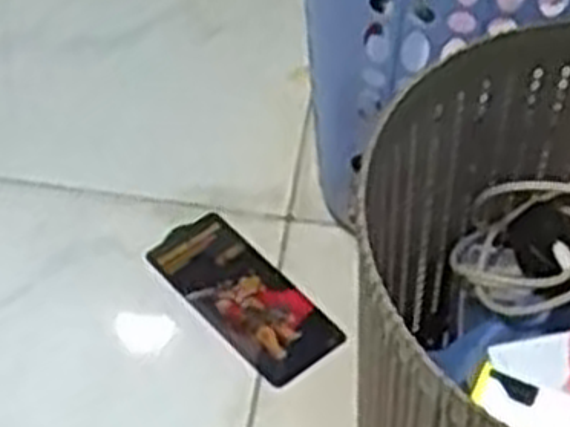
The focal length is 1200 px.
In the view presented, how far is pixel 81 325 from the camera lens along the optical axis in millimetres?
833

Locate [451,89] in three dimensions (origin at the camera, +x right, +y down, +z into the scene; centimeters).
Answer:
(8.6, -6.4, 63.1)

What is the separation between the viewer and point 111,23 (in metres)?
1.014

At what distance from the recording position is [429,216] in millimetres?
689

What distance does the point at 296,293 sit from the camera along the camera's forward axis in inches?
33.52

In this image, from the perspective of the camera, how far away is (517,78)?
2.122ft

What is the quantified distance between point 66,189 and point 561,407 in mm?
474

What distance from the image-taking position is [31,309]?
0.841m

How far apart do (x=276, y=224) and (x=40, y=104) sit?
0.739ft

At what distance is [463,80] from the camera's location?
629 mm

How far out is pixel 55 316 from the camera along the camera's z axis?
32.96 inches

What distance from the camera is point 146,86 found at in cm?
99.1

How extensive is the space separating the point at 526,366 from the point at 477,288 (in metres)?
0.092

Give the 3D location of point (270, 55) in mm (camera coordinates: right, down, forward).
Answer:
(-12, -128, 987)

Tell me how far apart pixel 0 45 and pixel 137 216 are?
8.51 inches

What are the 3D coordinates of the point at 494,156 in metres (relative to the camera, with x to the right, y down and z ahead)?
(0.117, -0.031, 0.678)

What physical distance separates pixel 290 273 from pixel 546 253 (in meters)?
0.247
